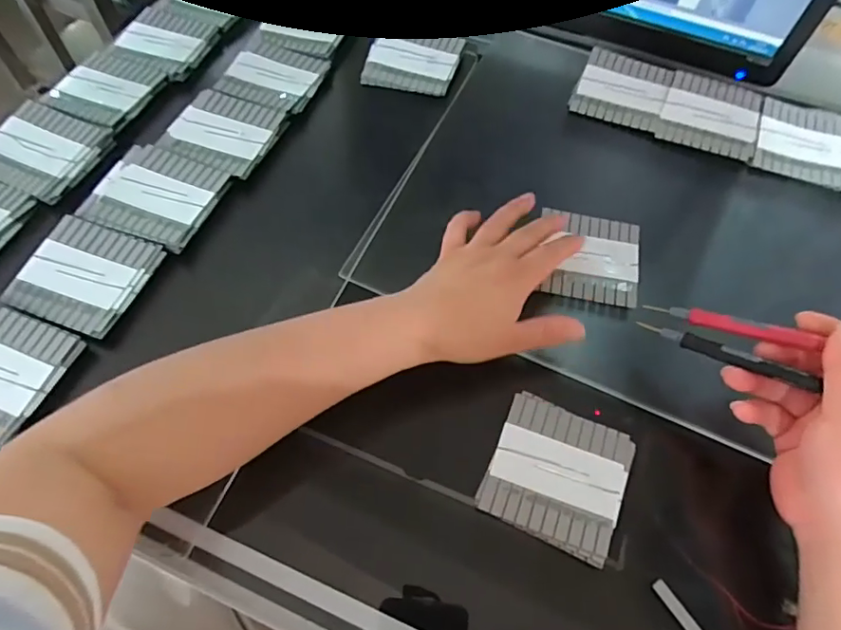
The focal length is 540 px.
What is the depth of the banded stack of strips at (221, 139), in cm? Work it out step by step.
Edge pixels: (180, 113), (269, 151)
Real span: about 8.2 cm
Span in the image = sqrt((269 - 180)^2 + (151 - 113)^2) = 97 px
Depth = focal length * real span / span in the image = 540 * 8.2 / 97 = 45.6 cm
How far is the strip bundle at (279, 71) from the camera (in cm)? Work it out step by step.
Edge pixels: (230, 63), (316, 91)
Real span: about 8.2 cm
Span in the image = sqrt((316 - 230)^2 + (91 - 63)^2) = 90 px
Depth = focal length * real span / span in the image = 540 * 8.2 / 90 = 49.2 cm
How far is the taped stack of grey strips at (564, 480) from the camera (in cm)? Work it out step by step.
Edge pixels: (490, 458), (620, 513)
Real span: about 8.6 cm
Span in the image = sqrt((620 - 490)^2 + (513 - 458)^2) = 141 px
Depth = focal length * real span / span in the image = 540 * 8.6 / 141 = 32.9 cm
